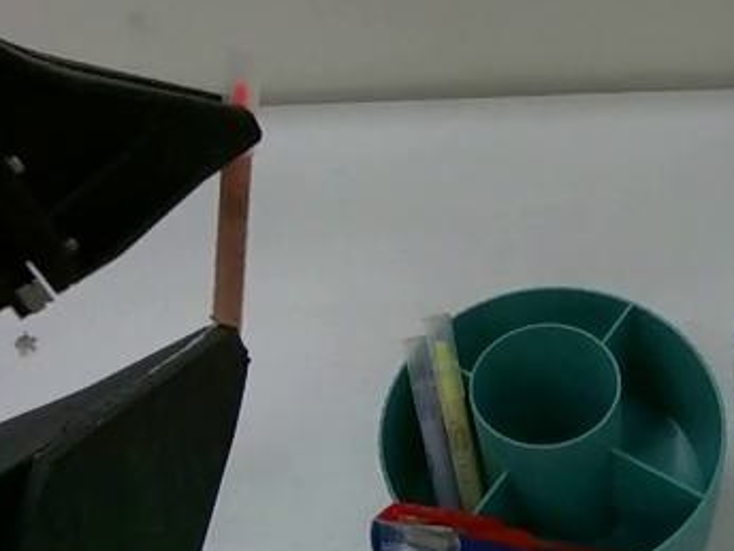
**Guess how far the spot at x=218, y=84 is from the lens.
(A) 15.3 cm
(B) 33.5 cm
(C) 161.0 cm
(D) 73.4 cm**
D

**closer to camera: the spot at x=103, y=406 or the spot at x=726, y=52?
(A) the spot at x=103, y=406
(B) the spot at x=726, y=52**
A

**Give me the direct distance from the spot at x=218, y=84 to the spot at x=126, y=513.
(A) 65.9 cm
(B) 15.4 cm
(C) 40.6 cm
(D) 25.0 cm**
A

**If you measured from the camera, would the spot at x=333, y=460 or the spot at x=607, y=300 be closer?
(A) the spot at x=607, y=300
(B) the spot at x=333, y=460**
A

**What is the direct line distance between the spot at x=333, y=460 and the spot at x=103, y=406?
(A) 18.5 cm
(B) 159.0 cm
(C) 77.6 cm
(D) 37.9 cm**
D

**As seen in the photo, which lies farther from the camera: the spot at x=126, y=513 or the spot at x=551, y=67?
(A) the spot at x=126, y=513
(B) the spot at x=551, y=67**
B

